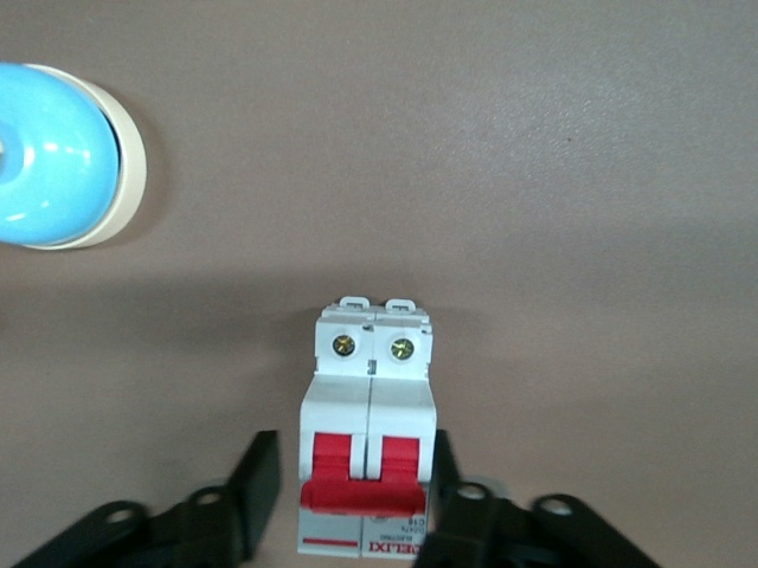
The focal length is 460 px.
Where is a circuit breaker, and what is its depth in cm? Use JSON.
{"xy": [368, 404], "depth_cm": 12.4}
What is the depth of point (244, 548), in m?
0.121
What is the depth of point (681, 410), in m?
0.183
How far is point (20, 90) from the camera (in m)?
0.140
